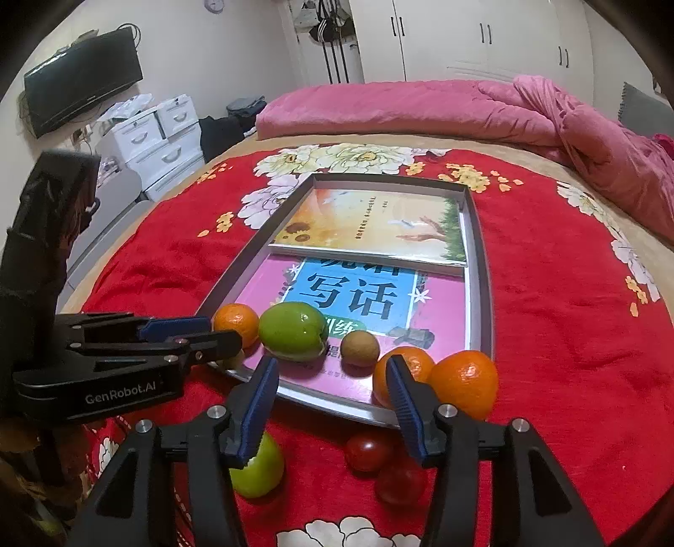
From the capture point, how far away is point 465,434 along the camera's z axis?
62 millimetres

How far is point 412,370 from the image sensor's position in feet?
0.459

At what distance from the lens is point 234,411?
0.076 meters

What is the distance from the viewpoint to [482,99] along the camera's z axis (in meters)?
0.483

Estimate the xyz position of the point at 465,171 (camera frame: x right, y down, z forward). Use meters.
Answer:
(0.210, -0.197, 0.342)

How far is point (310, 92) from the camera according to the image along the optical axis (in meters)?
0.674

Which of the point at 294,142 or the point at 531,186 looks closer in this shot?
the point at 531,186

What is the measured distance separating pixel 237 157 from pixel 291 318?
21.91 inches

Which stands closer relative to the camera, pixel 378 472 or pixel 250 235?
pixel 378 472

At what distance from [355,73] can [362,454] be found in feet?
11.310

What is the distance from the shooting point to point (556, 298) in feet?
0.590

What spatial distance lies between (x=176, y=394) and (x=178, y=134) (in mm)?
1595

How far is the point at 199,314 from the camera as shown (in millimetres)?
200

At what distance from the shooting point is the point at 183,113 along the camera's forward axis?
1.022 metres

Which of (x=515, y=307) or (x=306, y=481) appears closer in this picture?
(x=306, y=481)

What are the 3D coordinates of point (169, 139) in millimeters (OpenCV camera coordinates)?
(-916, -866, 1027)

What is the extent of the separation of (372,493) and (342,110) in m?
0.793

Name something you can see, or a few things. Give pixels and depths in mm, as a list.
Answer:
- orange [466, 385]: 107 mm
